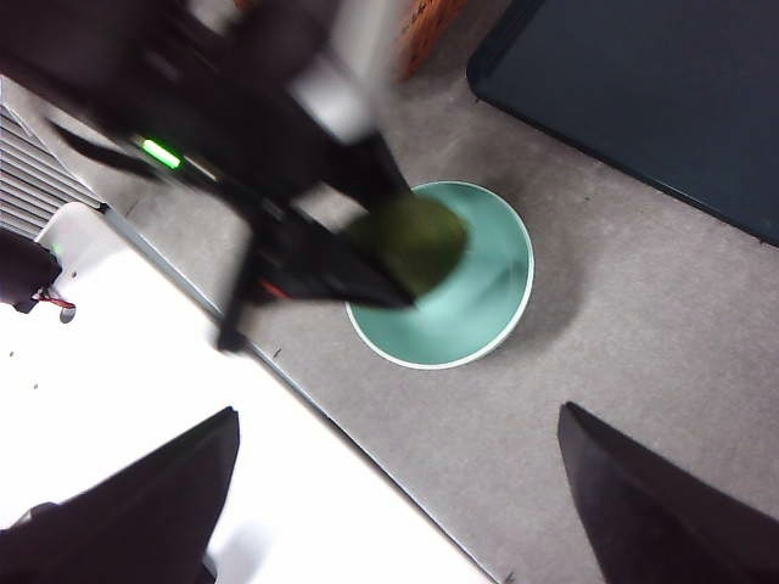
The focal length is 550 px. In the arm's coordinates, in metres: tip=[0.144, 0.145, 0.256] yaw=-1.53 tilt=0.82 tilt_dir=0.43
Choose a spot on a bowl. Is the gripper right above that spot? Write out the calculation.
Bowl: at (487, 310)
Going straight down, the gripper lands at: (547, 475)
Offset right in the image ≈ -0.030 m
Offset up in the image ≈ 0.106 m
Image right, in the arm's axes = (cos(yaw), sin(yaw)) = (cos(-1.53), sin(-1.53)) = (0.041, -0.999)
Image up, in the arm's axes = (-sin(yaw), cos(yaw)) = (0.999, 0.041)
Move = offset right × image right + offset up × image up = -0.030 × (0.041, -0.999) + 0.106 × (0.999, 0.041) = (0.105, 0.034) m
Target = tip + move = (0.144, 0.145) + (0.105, 0.034) = (0.249, 0.179) m
Length of the move = √(0.105² + 0.034²) = 0.110 m
Lined up (within 0.02 m)? 0.110 ≥ 0.02, so no
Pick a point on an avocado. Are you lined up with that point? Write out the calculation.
Avocado: at (413, 241)
Going straight down, the gripper lands at: (547, 475)
Offset right in the image ≈ -0.028 m
Offset up in the image ≈ 0.089 m
Image right, in the arm's axes = (cos(yaw), sin(yaw)) = (cos(-1.53), sin(-1.53)) = (0.041, -0.999)
Image up, in the arm's axes = (-sin(yaw), cos(yaw)) = (0.999, 0.041)
Move = offset right × image right + offset up × image up = -0.028 × (0.041, -0.999) + 0.089 × (0.999, 0.041) = (0.088, 0.032) m
Target = tip + move = (0.144, 0.145) + (0.088, 0.032) = (0.232, 0.177) m
Length of the move = √(0.088² + 0.032²) = 0.094 m
Lined up (within 0.02 m)? 0.094 ≥ 0.02, so no
